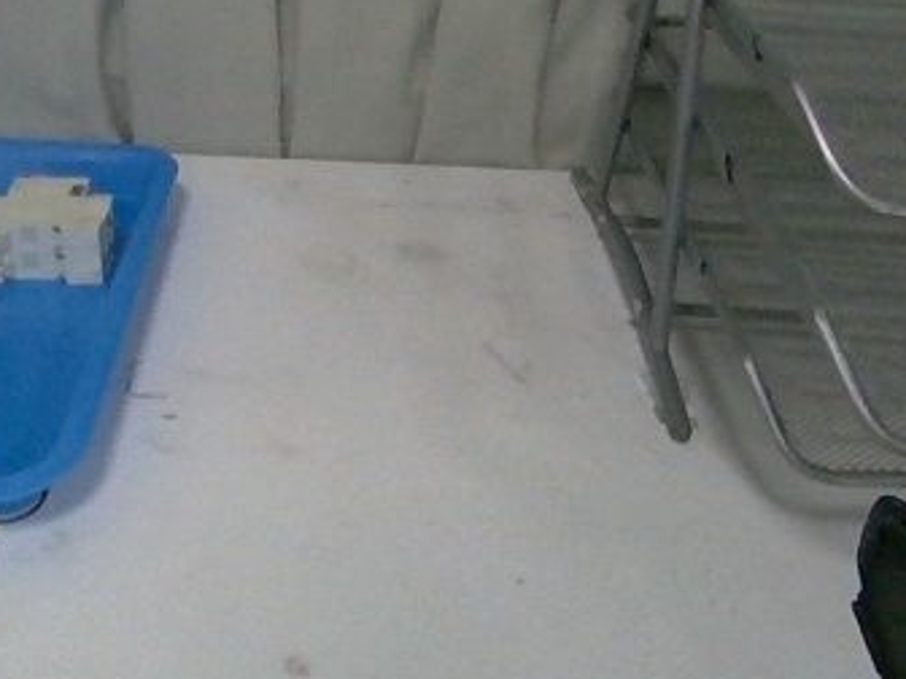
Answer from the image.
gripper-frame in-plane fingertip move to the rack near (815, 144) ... Right by 18.1 centimeters and down by 9.3 centimeters.
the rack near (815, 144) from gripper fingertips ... 35.5 centimeters.
